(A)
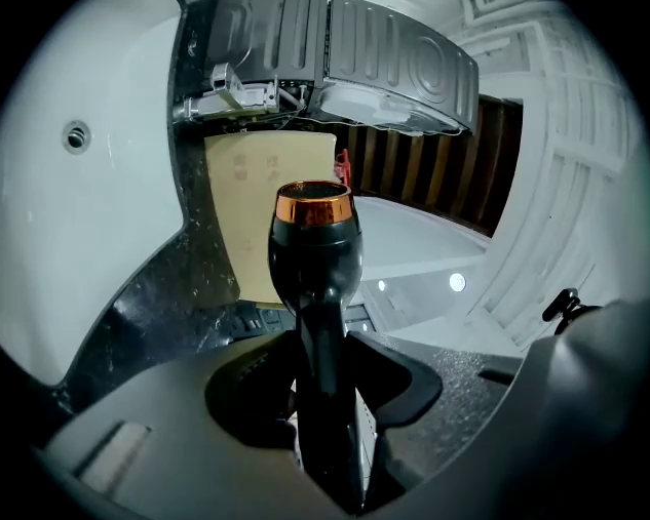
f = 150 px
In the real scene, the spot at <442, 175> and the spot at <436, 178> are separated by 8 centimeters, point to point.
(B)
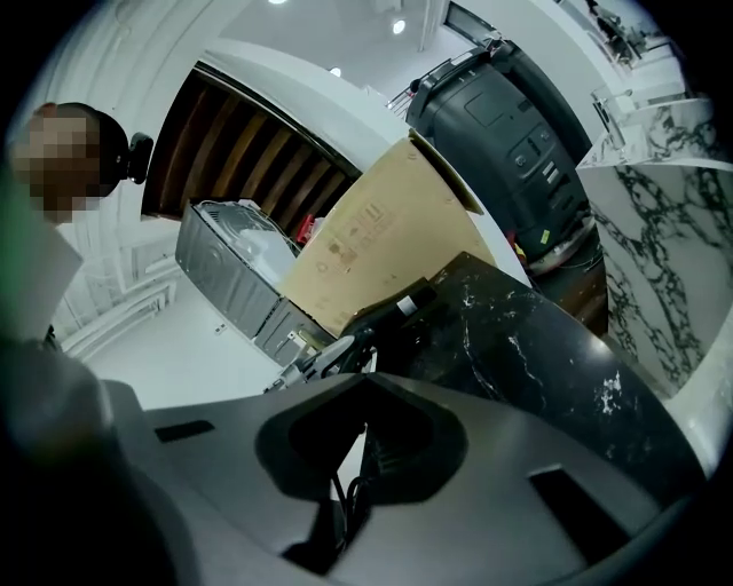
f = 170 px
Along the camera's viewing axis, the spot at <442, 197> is 34 centimeters out.
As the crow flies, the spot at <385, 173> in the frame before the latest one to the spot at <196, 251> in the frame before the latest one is 203 centimeters.
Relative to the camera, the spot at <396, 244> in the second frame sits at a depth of 39 centimeters.
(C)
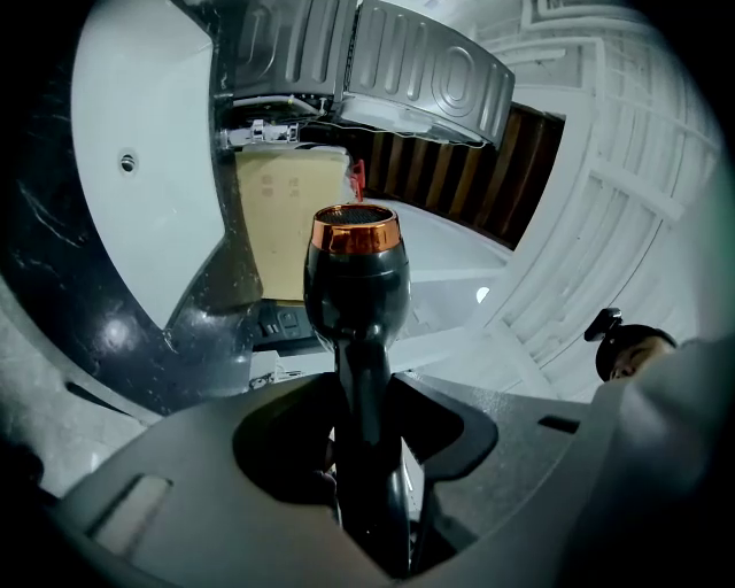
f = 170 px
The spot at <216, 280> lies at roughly 29 centimeters from the camera.
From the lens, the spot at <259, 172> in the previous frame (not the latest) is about 139 centimeters away.
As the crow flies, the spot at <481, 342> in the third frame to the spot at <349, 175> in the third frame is 227 centimeters.
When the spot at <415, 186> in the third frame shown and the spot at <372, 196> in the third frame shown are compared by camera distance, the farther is the spot at <372, 196> in the third frame shown.
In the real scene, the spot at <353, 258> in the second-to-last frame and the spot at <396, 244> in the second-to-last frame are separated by 11 centimeters, point to point.
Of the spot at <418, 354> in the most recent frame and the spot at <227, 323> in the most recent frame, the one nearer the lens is the spot at <227, 323> in the most recent frame.
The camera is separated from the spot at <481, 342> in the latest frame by 190 centimeters.
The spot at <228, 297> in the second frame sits 89 centimeters from the camera.
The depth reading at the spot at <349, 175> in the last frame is 65 centimeters.
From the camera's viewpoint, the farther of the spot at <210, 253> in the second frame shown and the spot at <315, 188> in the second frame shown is the spot at <315, 188> in the second frame shown.
